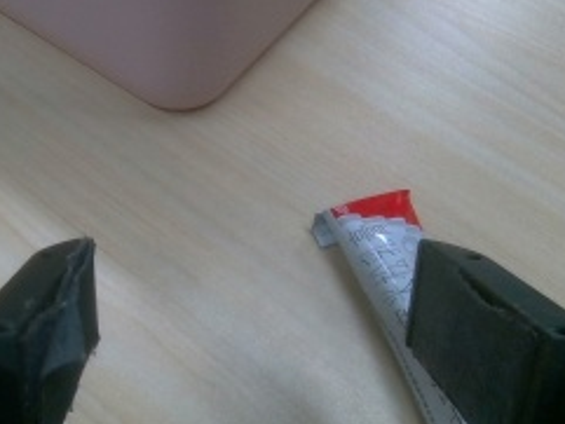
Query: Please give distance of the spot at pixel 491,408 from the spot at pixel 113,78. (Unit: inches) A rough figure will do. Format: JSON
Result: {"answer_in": 6}
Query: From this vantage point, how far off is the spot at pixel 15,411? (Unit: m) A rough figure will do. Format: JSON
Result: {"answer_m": 0.06}
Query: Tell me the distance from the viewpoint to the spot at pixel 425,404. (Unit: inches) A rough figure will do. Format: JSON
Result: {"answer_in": 5}
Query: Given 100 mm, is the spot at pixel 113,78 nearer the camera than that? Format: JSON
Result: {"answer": false}
